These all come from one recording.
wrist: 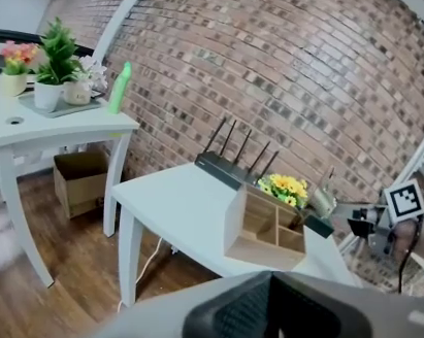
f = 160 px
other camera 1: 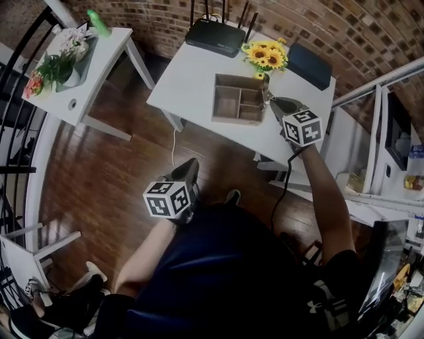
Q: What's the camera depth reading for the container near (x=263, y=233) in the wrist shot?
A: Roughly 0.36 m from the viewpoint.
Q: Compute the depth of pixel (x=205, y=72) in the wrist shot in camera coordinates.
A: I'd estimate 0.83 m.
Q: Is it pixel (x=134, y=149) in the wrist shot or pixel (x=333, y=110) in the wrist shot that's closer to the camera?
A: The closer one is pixel (x=333, y=110) in the wrist shot.
